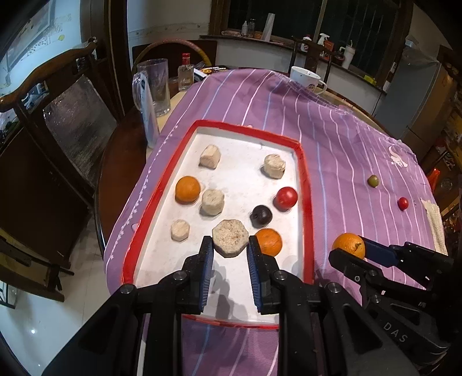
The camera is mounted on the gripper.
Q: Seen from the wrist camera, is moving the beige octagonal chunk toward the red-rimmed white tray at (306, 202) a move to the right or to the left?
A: right
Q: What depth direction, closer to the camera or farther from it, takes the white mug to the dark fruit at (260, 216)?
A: closer
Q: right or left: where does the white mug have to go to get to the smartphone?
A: left
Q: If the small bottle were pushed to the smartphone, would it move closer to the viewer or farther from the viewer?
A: closer
